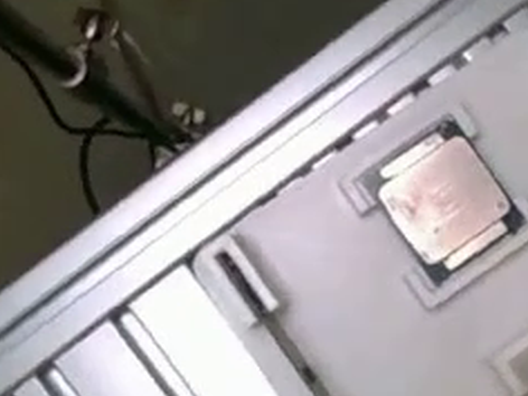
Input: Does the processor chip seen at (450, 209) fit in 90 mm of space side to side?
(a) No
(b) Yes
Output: (b) Yes
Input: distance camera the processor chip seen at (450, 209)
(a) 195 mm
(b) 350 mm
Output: (b) 350 mm
